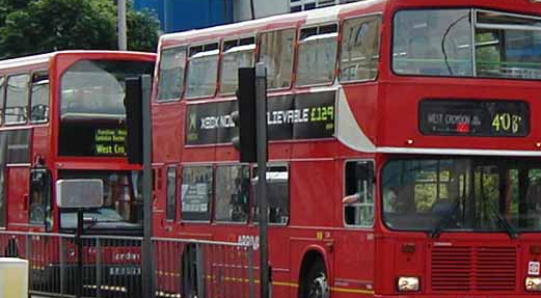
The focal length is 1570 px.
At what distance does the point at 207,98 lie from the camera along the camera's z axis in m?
23.9

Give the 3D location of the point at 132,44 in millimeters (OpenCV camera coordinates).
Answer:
(-4271, -3243, 48456)

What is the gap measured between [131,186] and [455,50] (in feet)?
32.6

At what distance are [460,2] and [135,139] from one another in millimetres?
5306

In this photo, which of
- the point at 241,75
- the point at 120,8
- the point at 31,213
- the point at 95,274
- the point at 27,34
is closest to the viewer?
the point at 241,75

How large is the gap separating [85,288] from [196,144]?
9.57 feet

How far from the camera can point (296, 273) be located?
21.8m

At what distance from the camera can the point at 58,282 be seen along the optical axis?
25.2 meters

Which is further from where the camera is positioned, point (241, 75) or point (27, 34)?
point (27, 34)

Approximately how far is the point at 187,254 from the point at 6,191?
8.83 m

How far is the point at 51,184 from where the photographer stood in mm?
28100

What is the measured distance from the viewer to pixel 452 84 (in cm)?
2017

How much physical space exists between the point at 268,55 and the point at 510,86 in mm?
3835

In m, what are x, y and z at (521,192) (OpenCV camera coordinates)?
(3.31, 0.57, 20.65)

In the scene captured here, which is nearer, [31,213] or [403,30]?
[403,30]

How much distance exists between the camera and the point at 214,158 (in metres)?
23.6

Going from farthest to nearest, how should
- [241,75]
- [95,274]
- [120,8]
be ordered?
1. [120,8]
2. [95,274]
3. [241,75]

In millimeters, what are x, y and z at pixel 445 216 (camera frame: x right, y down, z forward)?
(2257, 868, 20173)

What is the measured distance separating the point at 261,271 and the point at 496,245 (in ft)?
10.4

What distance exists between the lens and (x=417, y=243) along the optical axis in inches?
788

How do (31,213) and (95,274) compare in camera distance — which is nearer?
(95,274)

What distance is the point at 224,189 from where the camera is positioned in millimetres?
23412

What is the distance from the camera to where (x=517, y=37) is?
68.5 ft
